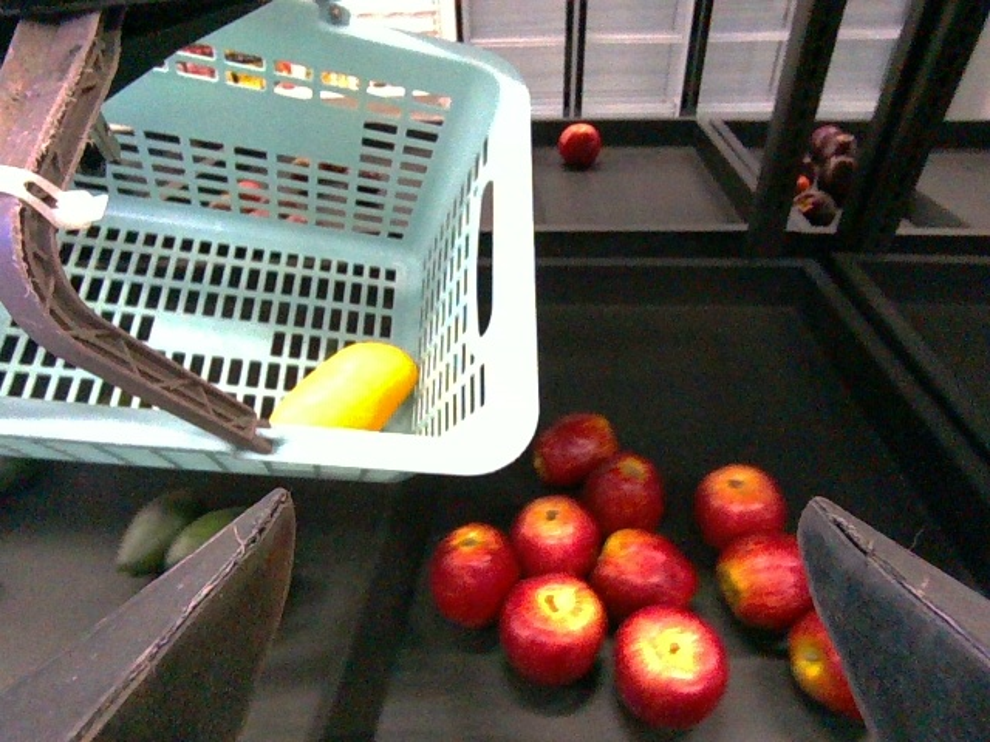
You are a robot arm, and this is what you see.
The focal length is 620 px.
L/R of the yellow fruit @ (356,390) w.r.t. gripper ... left
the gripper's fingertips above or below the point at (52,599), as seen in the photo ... above
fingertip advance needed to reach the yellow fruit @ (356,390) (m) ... 0.284
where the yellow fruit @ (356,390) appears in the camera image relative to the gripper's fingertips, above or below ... above
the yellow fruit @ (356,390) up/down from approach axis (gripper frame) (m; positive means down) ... 0.148
